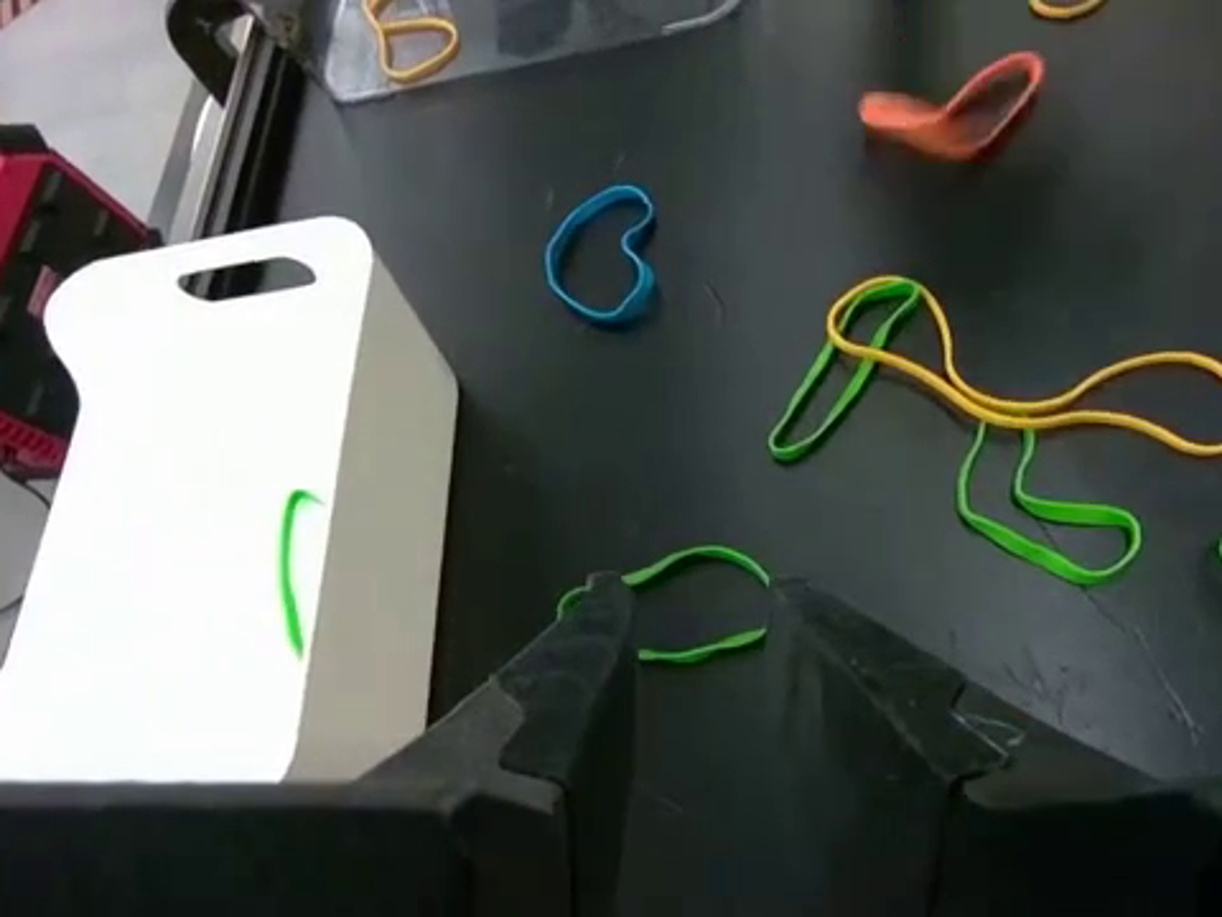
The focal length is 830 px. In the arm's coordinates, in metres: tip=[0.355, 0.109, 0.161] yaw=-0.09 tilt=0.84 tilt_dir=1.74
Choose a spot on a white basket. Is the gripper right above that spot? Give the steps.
White basket: at (189, 533)
Where the gripper would land: (815, 757)
Offset right in the image ≈ -0.235 m
Offset up in the image ≈ 0.089 m
Image right, in the arm's axes = (cos(yaw), sin(yaw)) = (cos(-0.09), sin(-0.09)) = (0.996, -0.090)
Image up, in the arm's axes = (-sin(yaw), cos(yaw)) = (0.090, 0.996)
Move = offset right × image right + offset up × image up = -0.235 × (0.996, -0.090) + 0.089 × (0.090, 0.996) = (-0.226, 0.110) m
Goal = tip + move = (0.355, 0.109) + (-0.226, 0.110) = (0.129, 0.219) m
Distance to move = √((-0.226)² + 0.110²) = 0.251 m
Lined up (within 0.02 m)? 0.251 ≥ 0.02, so no
